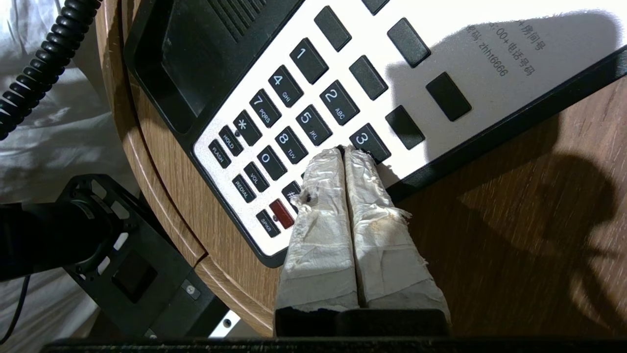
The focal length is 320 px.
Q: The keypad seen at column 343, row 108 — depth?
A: 12 cm
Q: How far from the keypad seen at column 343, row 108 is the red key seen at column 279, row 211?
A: 6 cm
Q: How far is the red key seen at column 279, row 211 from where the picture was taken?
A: 16 cm
